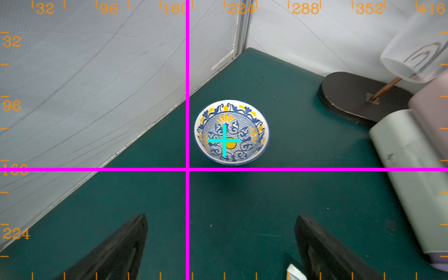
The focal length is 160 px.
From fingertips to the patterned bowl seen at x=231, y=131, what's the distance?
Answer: approx 212 mm
